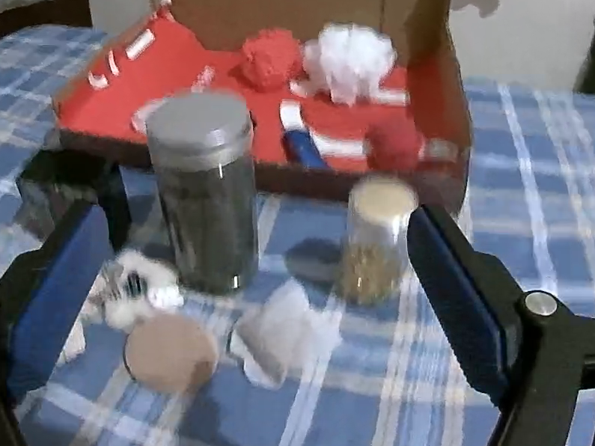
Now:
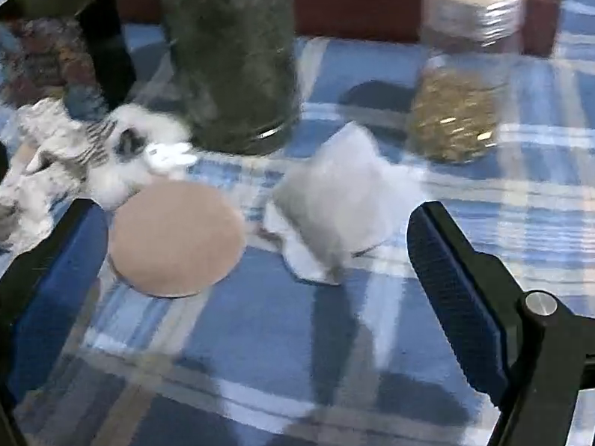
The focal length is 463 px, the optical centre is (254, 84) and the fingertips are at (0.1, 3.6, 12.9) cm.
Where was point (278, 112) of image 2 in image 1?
[242, 265]
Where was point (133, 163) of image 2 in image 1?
[139, 301]
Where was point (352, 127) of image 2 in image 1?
[293, 283]
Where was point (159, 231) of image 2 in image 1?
[160, 350]
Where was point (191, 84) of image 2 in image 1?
[178, 238]
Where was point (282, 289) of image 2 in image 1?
[242, 389]
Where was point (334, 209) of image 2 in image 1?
[277, 344]
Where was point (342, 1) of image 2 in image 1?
[293, 176]
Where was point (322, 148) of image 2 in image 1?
[271, 297]
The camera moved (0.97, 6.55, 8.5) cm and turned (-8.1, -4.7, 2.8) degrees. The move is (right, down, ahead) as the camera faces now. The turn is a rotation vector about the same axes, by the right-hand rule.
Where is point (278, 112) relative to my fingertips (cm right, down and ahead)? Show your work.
In image 1: (242, 265)
Lens distortion: too large to triangulate
Depth by eye ≈ 20.5 cm
Right of the camera = (x − centre x) × depth / focal length = (278 − 254) × 20.5 / 463 = 1.1 cm
Down from the camera = (y − centre y) × depth / focal length = (112 − 84) × 20.5 / 463 = 1.2 cm
From the fingertips = (right, down, depth) − fingertips = (1.1, 1.2, 20.5) − (0.1, 3.6, 12.9) = (1.0, -2.4, 7.6) cm
Between the fingers? no
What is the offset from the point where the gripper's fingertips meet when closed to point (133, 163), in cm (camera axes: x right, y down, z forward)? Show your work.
In image 1: (139, 301)
Lens distortion: too large to triangulate
Depth by eye ≈ 19.8 cm
Right of the camera ≈ -5.3 cm
Down from the camera ≈ 3.5 cm
From the fingertips = (right, down, depth) − fingertips = (-5.3, 3.5, 19.8) − (0.1, 3.6, 12.9) = (-5.4, -0.1, 6.9) cm
Between the fingers? no
